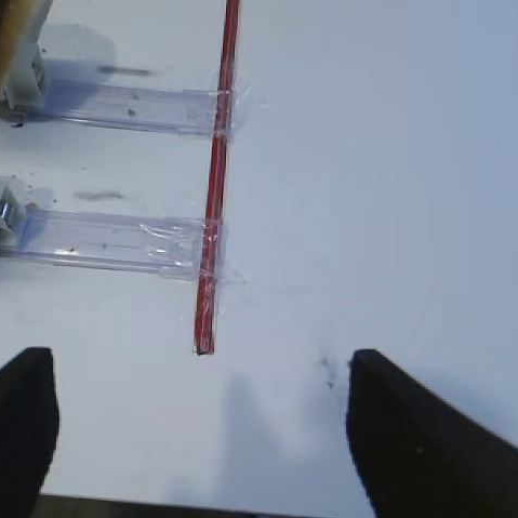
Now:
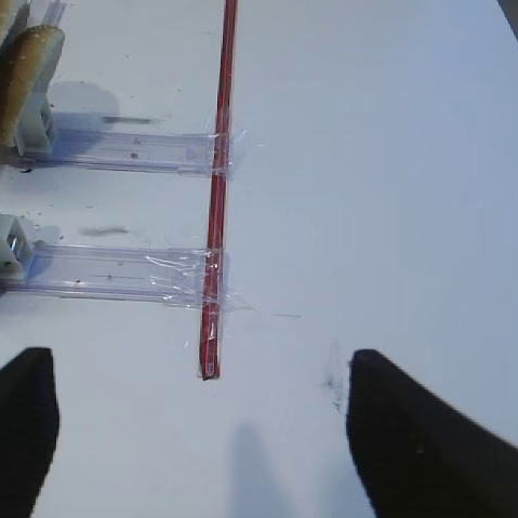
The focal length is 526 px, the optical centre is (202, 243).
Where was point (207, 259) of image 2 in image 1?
[205, 230]
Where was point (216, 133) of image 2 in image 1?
[219, 90]
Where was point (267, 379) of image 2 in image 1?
[262, 356]
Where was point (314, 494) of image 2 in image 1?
[302, 472]
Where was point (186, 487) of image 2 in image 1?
[178, 461]
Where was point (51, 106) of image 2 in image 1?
[43, 52]
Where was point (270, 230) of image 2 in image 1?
[272, 200]
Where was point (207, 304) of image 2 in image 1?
[203, 277]
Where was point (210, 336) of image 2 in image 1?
[206, 311]
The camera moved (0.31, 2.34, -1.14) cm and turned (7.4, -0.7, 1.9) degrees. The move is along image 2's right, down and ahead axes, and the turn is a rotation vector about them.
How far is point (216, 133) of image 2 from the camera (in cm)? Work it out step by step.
Match in image 1: (219, 90)
Lens distortion: small
Without the rotation = (219, 90) rotated by (-7.4, 0.7, -1.9) degrees = (221, 161)
Shift in y = 161 − 133 = 28 px
Pixels from centre = 161 − 243 = -82 px
Depth = (focal length × move down − pixels from centre × move ahead) ÷ shift = (526 × 2.34 − (-82) × (-1.14)) ÷ 28 = (1230.84 − 93.48) ÷ 28 = 1137.36 ÷ 28 = 40.6 cm
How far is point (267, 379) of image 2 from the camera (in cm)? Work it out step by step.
Match in image 1: (262, 356)
Lens distortion: small
Without the rotation = (262, 356) rotated by (-7.4, 0.7, -1.9) degrees = (276, 427)
Shift in y = 427 − 379 = 48 px
Pixels from centre = 427 − 243 = 184 px
Depth = (focal length × move down − pixels from centre × move ahead) ÷ shift = (526 × 2.34 − 184 × (-1.14)) ÷ 48 = (1230.84 − (-209.76)) ÷ 48 = 1440.6 ÷ 48 = 30.0 cm
